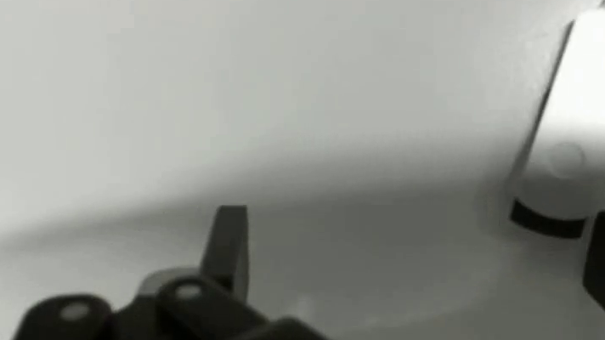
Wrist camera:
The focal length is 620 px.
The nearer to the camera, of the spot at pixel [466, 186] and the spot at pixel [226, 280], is the spot at pixel [226, 280].
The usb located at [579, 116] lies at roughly 17.2 centimeters from the camera.
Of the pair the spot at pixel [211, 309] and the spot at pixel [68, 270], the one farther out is the spot at pixel [68, 270].
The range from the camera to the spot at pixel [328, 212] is 19.8 centimeters.
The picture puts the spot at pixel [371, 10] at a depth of 19.4 centimeters.
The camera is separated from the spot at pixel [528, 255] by 17.9 centimeters.
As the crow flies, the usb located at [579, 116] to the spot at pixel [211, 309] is 11.9 centimeters.
